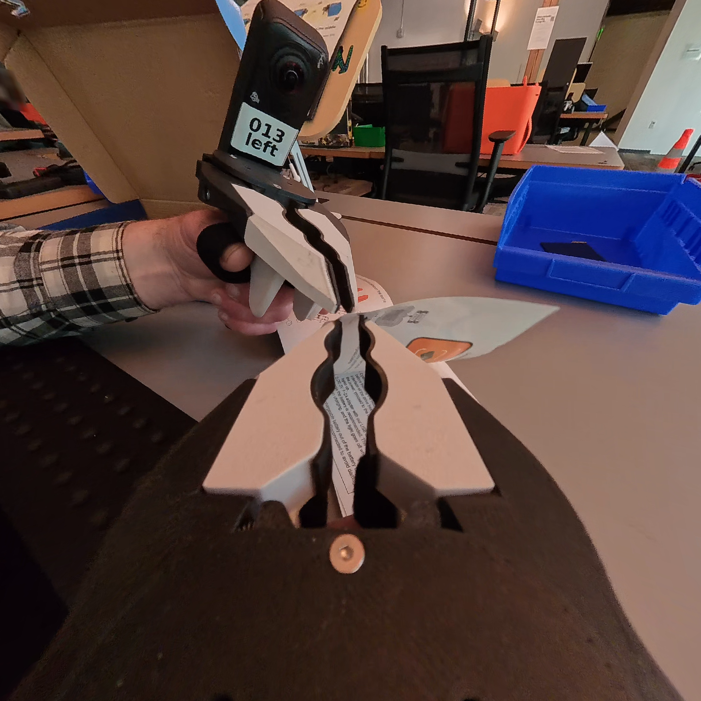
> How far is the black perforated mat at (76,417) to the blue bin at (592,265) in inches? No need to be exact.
20 in
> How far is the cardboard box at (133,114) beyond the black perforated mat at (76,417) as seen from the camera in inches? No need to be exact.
8 in
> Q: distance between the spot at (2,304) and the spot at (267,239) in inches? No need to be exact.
10 in
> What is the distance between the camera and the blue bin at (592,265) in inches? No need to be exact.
13 in
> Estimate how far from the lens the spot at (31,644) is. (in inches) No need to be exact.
5 in
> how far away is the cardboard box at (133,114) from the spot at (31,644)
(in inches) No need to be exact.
23 in
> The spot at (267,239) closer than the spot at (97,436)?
yes
